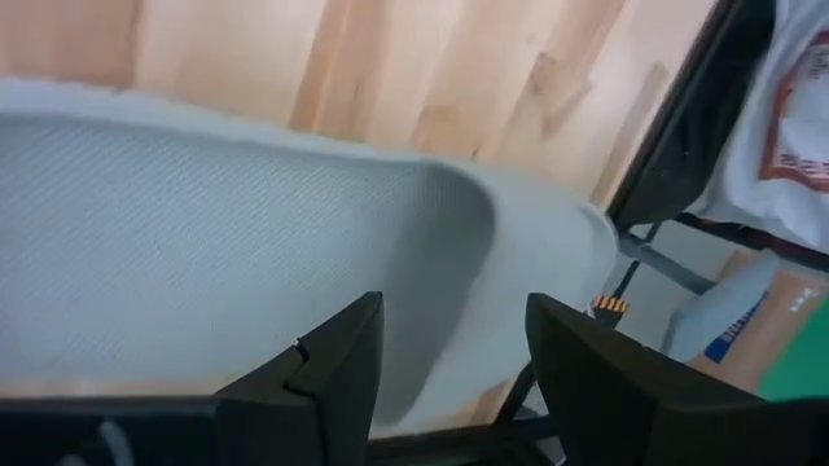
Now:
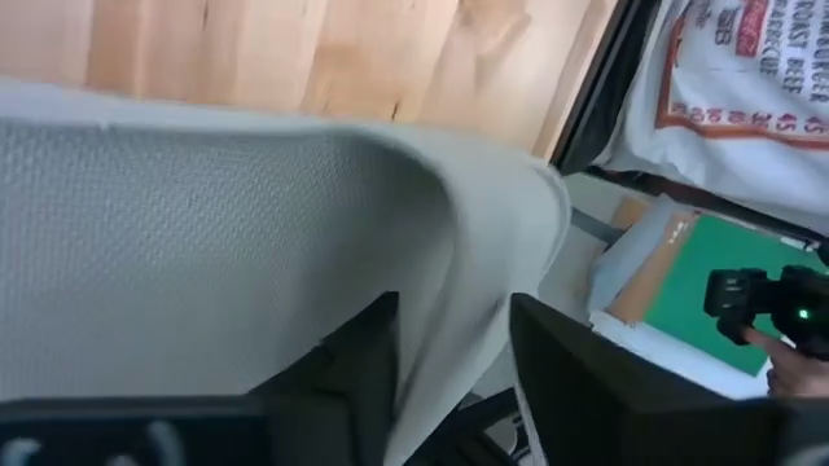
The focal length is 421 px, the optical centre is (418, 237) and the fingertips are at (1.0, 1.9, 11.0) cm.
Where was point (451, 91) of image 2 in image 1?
[520, 141]
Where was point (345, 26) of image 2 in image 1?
[444, 93]
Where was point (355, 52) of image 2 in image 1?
[452, 111]
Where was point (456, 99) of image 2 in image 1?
[524, 147]
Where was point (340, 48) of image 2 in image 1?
[440, 108]
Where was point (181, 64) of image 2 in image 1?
[339, 122]
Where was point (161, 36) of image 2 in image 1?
[330, 104]
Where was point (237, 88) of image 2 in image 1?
[368, 136]
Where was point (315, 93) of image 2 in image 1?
[418, 139]
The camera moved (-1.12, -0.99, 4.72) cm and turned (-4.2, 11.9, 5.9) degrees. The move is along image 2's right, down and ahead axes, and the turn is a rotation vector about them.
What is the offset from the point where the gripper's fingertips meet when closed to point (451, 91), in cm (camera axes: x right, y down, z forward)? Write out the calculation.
In image 1: (520, 141)
Lens distortion: small
Corrected for the turn = (520, 141) rotated by (4.2, -11.9, -5.9) degrees = (420, 105)
Disparity in x = 420 - 451 = -31 px
Pixels from centre = 420 - 418 = 2 px
Depth = (focal length × move right - pixels from centre × move ahead) / disparity = (421 × (-1.12) - 2 × 4.72) / (-31) = (-471.52 - 9.44) / (-31) = -480.96 / (-31) = 15.5 cm
Right of the camera = (x - centre x) × depth / focal length = (451 - 418) × 15.5 / 421 = 1.2 cm
Down from the camera = (y - centre y) × depth / focal length = (91 - 237) × 15.5 / 421 = -5.4 cm
From the fingertips = (right, down, depth) - fingertips = (1.2, -5.4, 15.5) - (1.0, 1.9, 11.0) = (0.2, -7.3, 4.5) cm
Between the fingers? no
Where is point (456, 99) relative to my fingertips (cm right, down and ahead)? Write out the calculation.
In image 1: (524, 147)
Lens distortion: small
Corrected for the turn = (524, 147) rotated by (4.2, -11.9, -5.9) degrees = (424, 111)
Disparity in x = 424 - 456 = -32 px
Pixels from centre = 424 - 418 = 6 px
Depth = (focal length × move right - pixels from centre × move ahead) / disparity = (421 × (-1.12) - 6 × 4.72) / (-32) = (-471.52 - 28.32) / (-32) = -499.84 / (-32) = 15.6 cm
Right of the camera = (x - centre x) × depth / focal length = (456 - 418) × 15.6 / 421 = 1.4 cm
Down from the camera = (y - centre y) × depth / focal length = (99 - 237) × 15.6 / 421 = -5.1 cm
From the fingertips = (right, down, depth) - fingertips = (1.4, -5.1, 15.6) - (1.0, 1.9, 11.0) = (0.4, -7.0, 4.6) cm
Between the fingers? no
